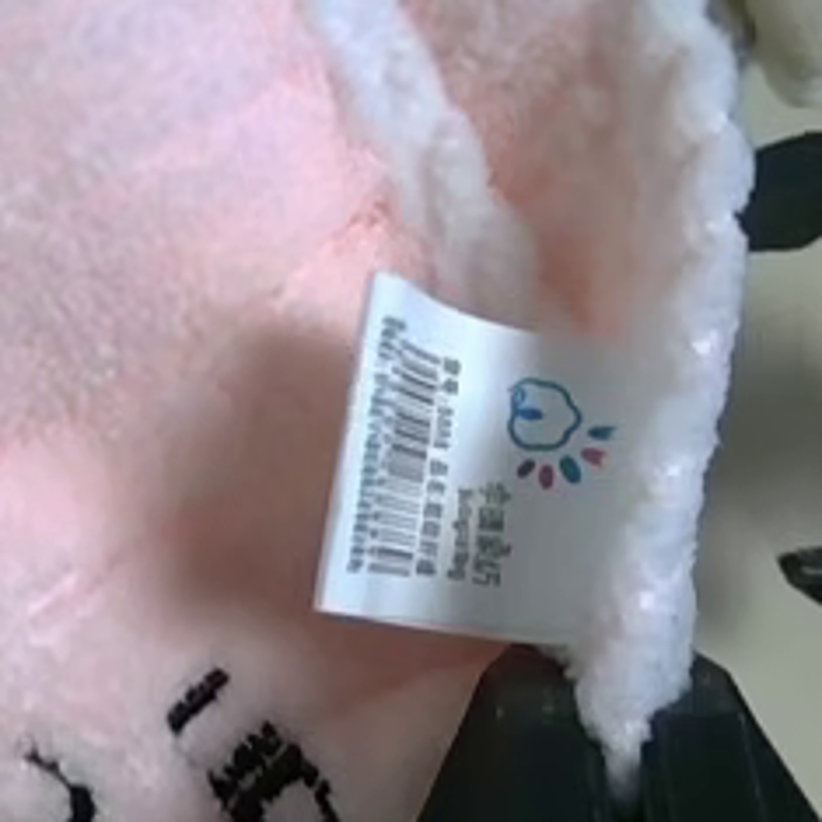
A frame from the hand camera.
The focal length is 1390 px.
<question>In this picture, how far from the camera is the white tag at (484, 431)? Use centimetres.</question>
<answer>12.1</answer>
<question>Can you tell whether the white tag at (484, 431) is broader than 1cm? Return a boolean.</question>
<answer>True</answer>
